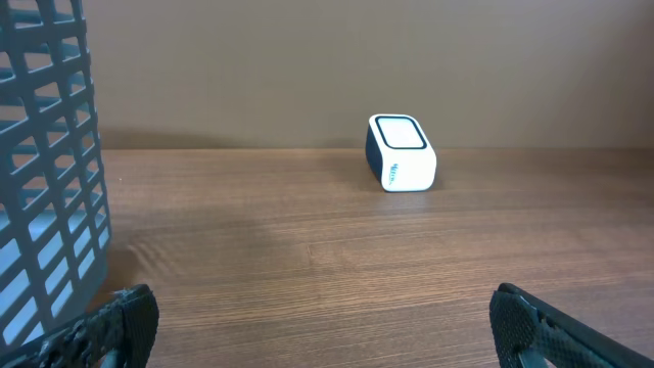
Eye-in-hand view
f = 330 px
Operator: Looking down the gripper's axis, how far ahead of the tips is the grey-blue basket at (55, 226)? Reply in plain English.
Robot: Depth-wise, along the approach, the grey-blue basket at (55, 226) lies in front of the fingers by 114 mm.
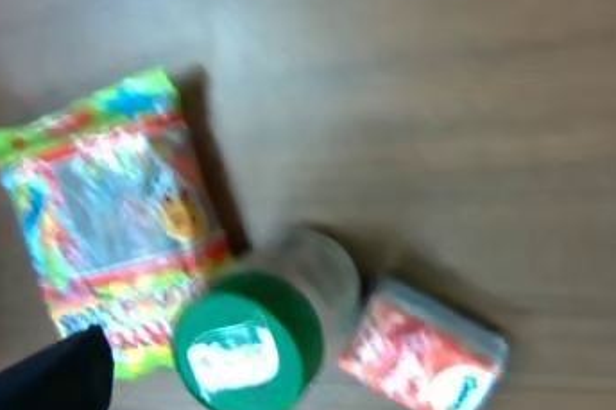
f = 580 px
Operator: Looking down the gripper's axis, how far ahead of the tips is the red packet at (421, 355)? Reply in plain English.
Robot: Depth-wise, along the approach, the red packet at (421, 355) lies in front of the fingers by 145 mm.
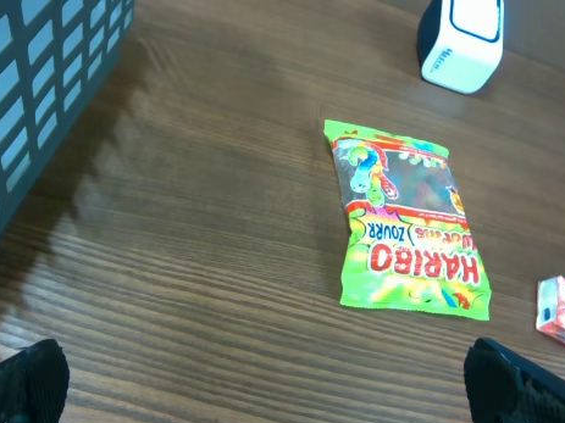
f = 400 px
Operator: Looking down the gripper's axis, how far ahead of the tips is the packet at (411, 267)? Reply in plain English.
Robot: Depth-wise, along the approach, the packet at (411, 267) lies in front of the fingers by 197 mm.
